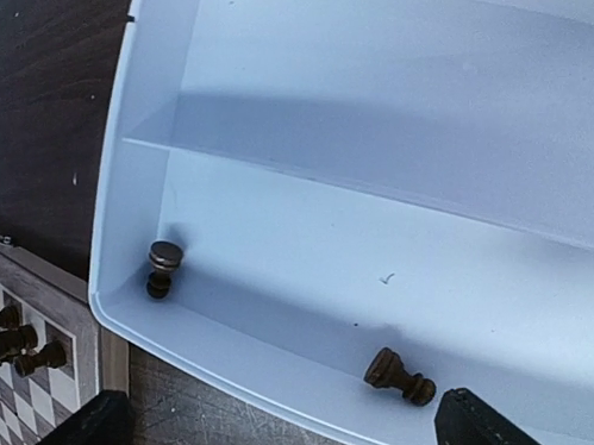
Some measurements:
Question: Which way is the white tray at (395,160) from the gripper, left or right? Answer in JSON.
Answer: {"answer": "right"}

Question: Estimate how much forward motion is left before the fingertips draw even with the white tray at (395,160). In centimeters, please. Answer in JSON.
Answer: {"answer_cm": 7.7}

